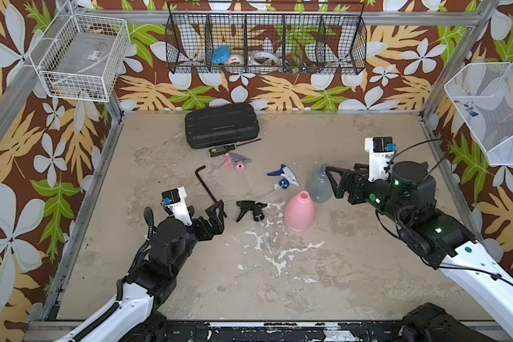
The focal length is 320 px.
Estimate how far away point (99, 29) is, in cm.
95.4
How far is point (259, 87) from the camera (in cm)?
119.2
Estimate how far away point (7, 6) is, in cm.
71.6
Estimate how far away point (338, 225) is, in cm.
95.0
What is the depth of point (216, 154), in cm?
109.4
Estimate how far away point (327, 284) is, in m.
0.845
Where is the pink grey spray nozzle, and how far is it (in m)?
(240, 161), 1.068 m
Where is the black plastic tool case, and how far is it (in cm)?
(226, 124), 111.4 cm
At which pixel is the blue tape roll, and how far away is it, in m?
(221, 55), 0.969 m
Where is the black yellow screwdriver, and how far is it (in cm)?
(221, 150), 109.7 cm
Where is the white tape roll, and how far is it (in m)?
(265, 57), 1.006 m
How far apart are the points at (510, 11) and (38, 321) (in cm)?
148.2
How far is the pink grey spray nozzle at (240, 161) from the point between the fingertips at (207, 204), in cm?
25.7
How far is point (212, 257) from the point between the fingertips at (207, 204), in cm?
17.0
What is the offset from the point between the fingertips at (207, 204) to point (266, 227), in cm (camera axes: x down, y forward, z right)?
8.2, 9.8, 15.8
